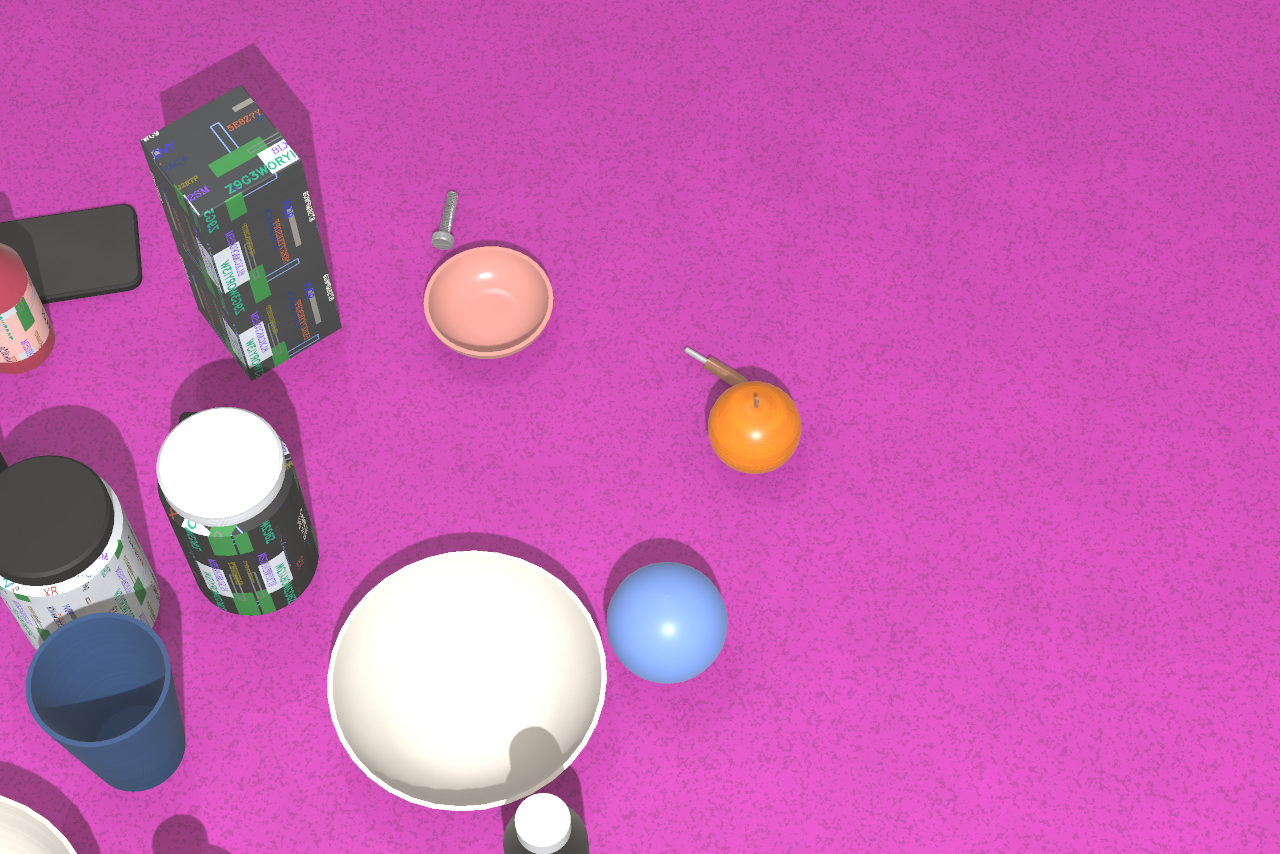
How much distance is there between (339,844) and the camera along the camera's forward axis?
4.156 ft

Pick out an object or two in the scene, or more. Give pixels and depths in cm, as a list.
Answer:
- jar [68,548]: 121.4 cm
- bowl [467,680]: 131.2 cm

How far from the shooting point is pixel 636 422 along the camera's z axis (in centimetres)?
140.4

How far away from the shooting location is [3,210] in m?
1.487

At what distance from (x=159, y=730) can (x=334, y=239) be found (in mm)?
403

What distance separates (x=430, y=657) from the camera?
1.319 metres

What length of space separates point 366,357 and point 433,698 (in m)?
0.251

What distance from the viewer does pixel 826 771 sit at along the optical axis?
4.223 feet

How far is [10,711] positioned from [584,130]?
55.8cm

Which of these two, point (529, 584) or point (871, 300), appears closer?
point (529, 584)

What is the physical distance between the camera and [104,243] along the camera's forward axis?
57.63 inches

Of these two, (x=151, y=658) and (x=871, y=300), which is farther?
(x=871, y=300)

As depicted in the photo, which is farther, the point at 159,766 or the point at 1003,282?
the point at 1003,282

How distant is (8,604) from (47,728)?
0.102 metres

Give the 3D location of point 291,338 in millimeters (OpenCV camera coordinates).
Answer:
(-230, -58, 1410)

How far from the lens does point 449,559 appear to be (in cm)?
130.9

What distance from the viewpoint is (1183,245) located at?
4.820 feet

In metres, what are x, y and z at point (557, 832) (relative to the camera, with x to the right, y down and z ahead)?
(-0.044, 0.217, 1.143)
